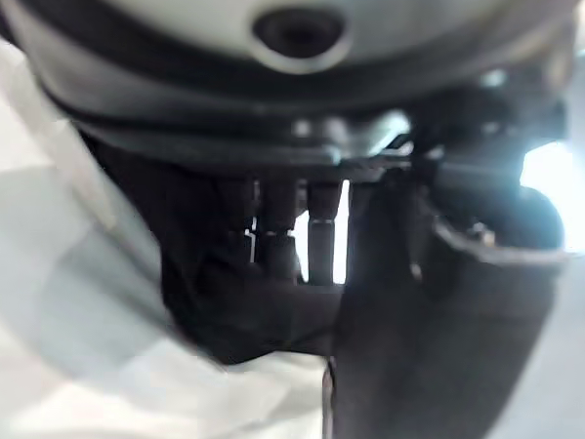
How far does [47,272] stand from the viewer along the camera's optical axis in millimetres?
105

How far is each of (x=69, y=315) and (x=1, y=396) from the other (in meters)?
0.032

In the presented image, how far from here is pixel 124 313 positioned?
0.104m

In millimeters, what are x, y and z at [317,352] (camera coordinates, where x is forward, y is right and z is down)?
(104, 9, 49)

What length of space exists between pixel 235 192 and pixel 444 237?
0.076 m

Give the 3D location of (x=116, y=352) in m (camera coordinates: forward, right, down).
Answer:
(0.100, -0.060, 0.045)

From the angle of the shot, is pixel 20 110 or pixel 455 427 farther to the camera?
pixel 20 110

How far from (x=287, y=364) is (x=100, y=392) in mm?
71

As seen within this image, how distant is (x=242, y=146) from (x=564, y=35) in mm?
56

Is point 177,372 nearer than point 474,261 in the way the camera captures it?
No

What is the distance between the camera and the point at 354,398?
69mm

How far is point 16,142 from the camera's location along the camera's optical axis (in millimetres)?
110

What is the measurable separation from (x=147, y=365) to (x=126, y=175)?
68mm

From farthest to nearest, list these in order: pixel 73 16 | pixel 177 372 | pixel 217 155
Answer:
pixel 177 372 > pixel 217 155 > pixel 73 16

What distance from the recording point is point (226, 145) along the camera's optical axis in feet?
0.206

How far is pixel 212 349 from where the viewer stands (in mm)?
112

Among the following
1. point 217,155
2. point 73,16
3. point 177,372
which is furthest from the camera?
point 177,372

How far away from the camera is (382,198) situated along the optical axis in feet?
0.206

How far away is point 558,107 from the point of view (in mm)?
48

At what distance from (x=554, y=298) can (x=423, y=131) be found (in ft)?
0.120

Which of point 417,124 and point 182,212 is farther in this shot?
point 182,212

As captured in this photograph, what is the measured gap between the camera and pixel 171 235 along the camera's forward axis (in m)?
0.111

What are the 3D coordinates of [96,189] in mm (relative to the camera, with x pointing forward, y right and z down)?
(110, -72, -11)
